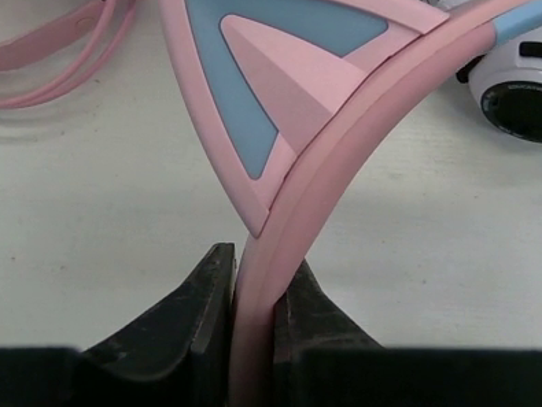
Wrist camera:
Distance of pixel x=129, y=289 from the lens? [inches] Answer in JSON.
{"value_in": 14.7}

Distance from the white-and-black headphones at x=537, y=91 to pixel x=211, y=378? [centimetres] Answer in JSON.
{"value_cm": 29.3}

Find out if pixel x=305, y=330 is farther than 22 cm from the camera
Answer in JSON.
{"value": false}

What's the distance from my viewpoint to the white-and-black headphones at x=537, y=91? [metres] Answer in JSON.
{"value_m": 0.312}

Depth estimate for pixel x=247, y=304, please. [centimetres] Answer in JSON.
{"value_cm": 10.3}

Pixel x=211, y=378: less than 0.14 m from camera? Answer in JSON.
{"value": true}

